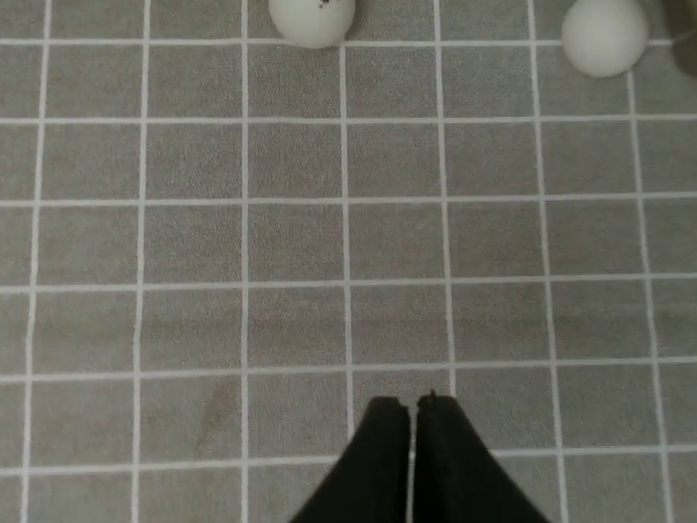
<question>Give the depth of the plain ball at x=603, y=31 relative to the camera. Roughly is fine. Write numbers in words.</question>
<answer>three hundred twenty-seven millimetres</answer>
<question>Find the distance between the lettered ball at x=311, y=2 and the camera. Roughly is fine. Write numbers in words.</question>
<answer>three hundred thirty-five millimetres</answer>
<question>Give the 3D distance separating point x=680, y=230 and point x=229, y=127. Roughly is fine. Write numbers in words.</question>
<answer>two hundred twenty-one millimetres</answer>
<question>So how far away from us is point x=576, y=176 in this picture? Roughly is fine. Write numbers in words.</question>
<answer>three hundred forty-five millimetres</answer>
